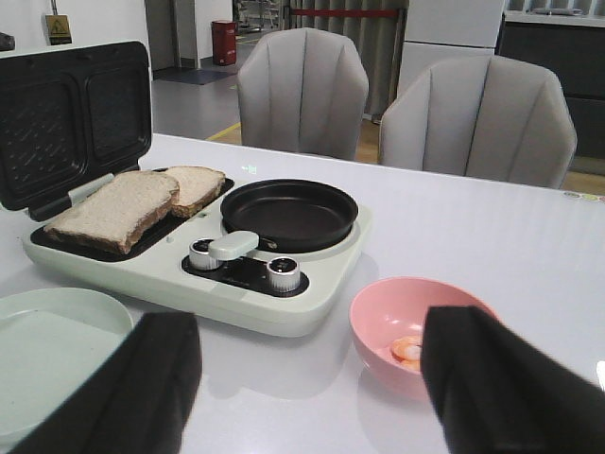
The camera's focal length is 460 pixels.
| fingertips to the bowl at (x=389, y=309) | 345mm |
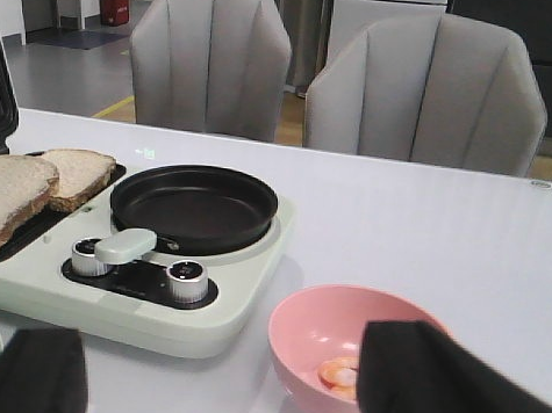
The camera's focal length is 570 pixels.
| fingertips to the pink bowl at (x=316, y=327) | 346mm |
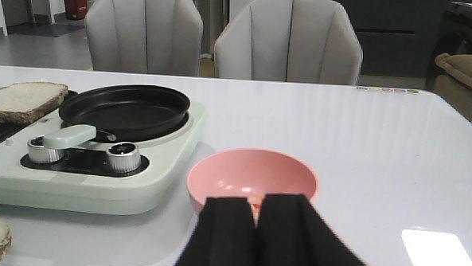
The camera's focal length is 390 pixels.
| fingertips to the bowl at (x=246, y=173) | 325mm |
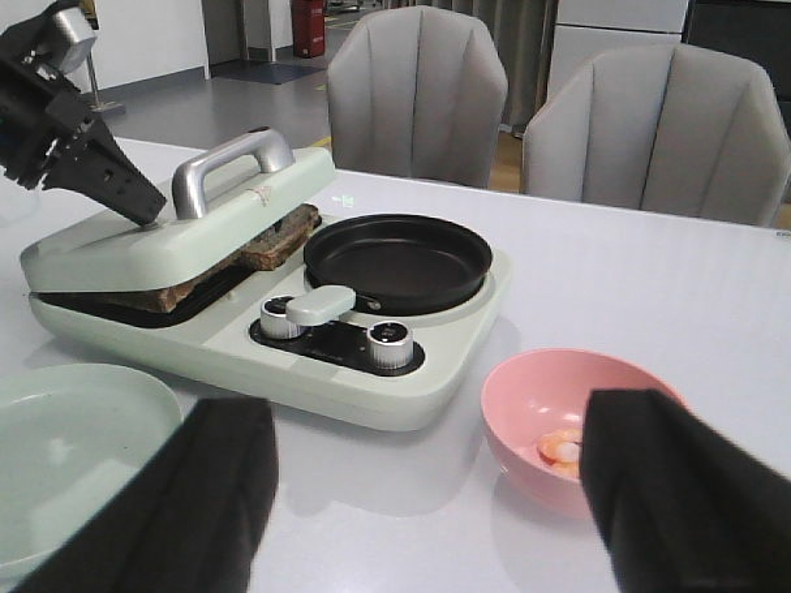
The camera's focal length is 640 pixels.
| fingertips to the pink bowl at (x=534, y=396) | 344mm |
